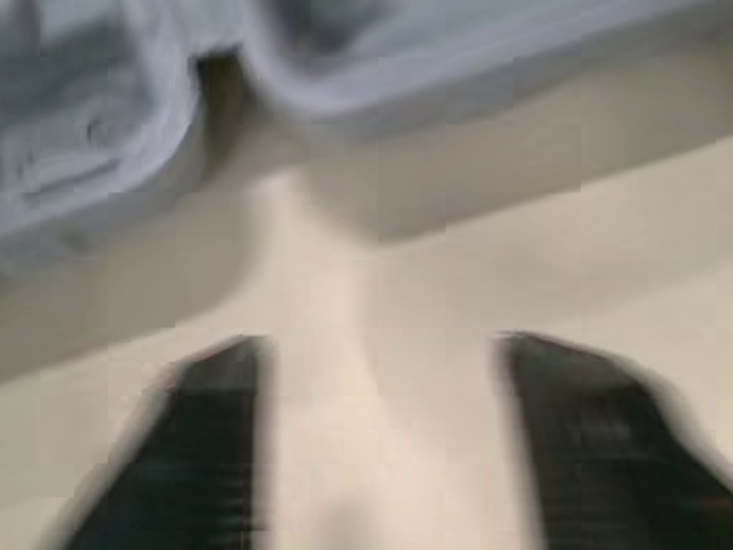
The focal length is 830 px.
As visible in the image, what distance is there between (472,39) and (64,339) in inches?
3.20

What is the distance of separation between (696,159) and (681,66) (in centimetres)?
1.6

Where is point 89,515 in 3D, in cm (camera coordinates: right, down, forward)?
(-2.4, 2.1, 6.9)

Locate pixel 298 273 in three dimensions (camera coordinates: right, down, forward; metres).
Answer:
(-0.011, 0.000, 0.136)

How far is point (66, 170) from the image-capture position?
0.123m

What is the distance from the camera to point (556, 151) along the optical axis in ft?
0.454

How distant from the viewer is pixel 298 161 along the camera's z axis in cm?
14.1

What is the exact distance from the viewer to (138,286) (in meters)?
0.137

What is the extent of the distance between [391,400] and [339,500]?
1.7 centimetres

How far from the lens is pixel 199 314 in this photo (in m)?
0.135

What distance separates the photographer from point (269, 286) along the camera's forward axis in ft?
0.444

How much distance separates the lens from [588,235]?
5.30 inches

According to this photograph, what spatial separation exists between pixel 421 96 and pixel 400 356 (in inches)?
1.58

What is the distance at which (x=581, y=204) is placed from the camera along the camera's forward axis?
136mm

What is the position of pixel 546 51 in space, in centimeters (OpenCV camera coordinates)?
(2.7, -3.4, 12.8)

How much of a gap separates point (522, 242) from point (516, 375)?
0.050 m

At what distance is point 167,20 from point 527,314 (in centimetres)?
7.4

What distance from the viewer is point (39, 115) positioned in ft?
0.451
